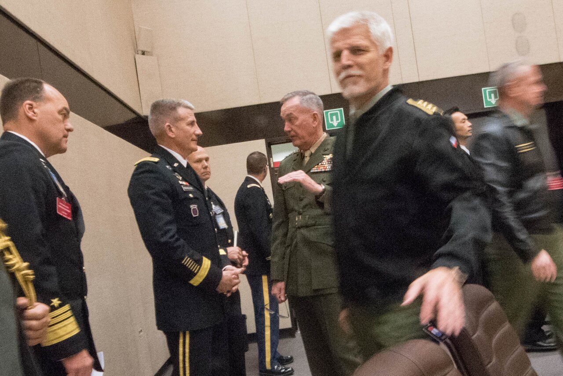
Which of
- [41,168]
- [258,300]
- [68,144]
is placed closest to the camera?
[41,168]

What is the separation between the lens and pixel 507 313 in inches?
88.7

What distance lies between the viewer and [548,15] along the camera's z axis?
552cm

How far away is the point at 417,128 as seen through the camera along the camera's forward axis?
3.92 ft

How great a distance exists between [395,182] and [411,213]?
80mm

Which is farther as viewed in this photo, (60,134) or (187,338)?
(187,338)

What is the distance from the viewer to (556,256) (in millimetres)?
2076

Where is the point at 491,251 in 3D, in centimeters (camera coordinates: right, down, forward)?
(99, 30, 244)

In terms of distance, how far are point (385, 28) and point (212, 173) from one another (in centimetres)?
421

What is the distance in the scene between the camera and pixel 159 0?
545cm

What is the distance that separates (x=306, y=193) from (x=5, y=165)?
4.25ft

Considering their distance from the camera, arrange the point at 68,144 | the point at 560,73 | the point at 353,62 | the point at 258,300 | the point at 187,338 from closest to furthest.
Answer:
the point at 353,62 → the point at 187,338 → the point at 68,144 → the point at 258,300 → the point at 560,73

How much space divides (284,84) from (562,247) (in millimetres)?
3842

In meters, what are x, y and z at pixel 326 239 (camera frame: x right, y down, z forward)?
(0.20, 0.23, 2.30)

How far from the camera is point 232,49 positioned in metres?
5.51

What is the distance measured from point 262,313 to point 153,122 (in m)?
2.04

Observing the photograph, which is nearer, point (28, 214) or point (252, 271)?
point (28, 214)

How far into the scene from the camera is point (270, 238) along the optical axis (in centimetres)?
395

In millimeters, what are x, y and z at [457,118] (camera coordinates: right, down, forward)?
(1315, -522, 3844)

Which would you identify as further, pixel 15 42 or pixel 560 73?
pixel 560 73

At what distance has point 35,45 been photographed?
267 centimetres

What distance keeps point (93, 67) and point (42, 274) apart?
2552 millimetres

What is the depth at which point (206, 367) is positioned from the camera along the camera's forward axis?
210cm
